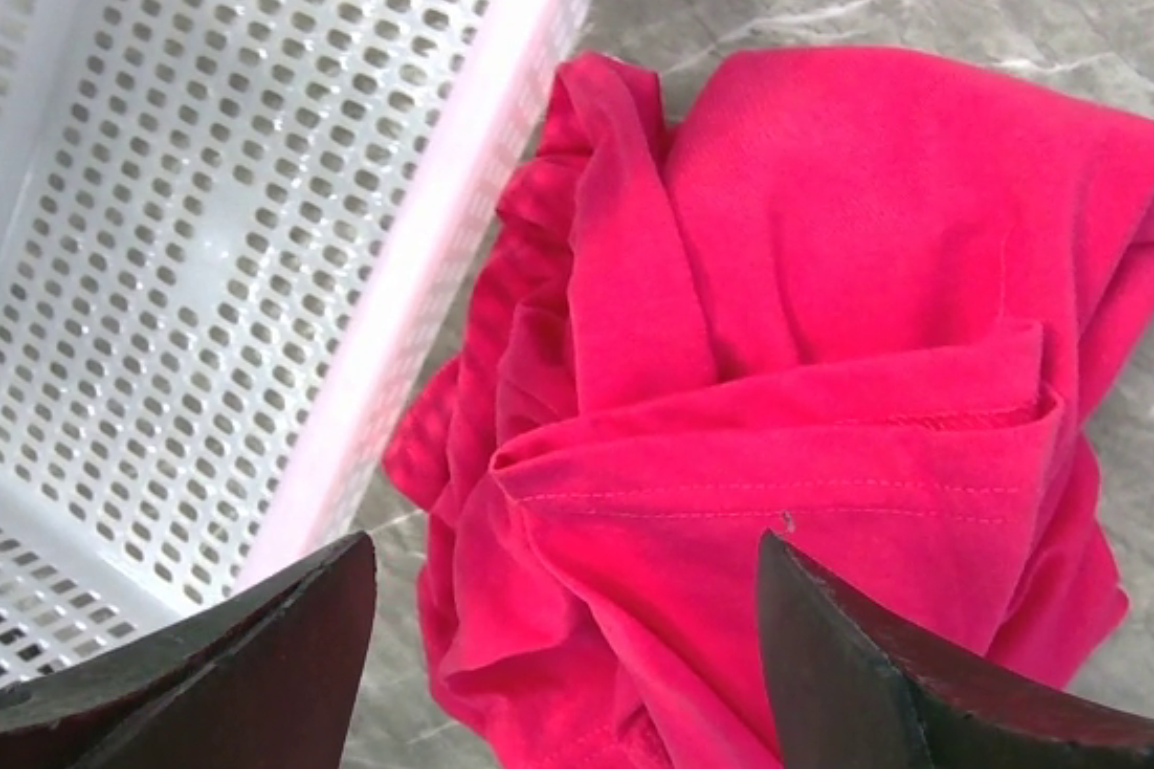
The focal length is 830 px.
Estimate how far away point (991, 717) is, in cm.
6.9
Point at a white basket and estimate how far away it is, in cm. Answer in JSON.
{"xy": [204, 181], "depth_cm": 31.4}
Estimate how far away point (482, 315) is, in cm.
25.9
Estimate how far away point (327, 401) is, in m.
0.18
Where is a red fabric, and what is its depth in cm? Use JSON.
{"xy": [832, 311], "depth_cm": 19.3}
